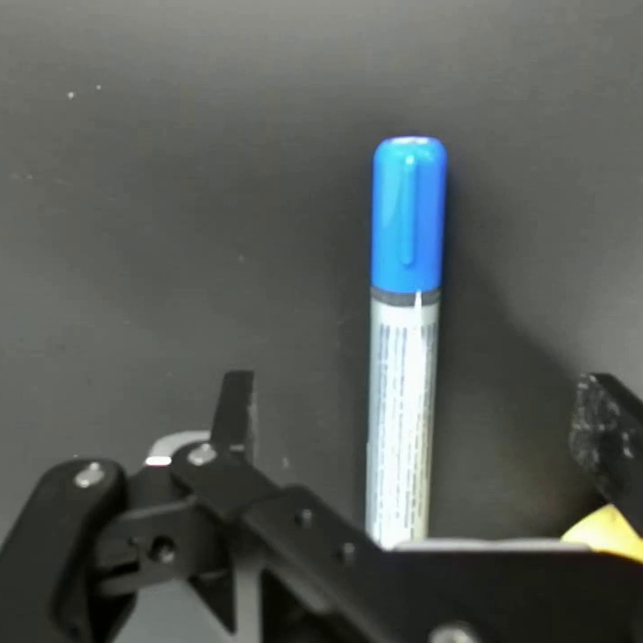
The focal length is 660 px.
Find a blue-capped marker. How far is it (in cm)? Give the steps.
Location: (406, 358)
Edge pixels: (369, 340), (437, 342)
Size in pixels = sqrt((437 - 369)^2 + (342 - 340)^2) = 68 px
Physical size: about 1.8 cm
Depth = focal length * physical size / size in pixels = 660 * 1.8 / 68 = 17.5 cm
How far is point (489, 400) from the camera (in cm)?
19.5
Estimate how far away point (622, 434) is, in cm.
13.8
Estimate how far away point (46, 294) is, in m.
0.190
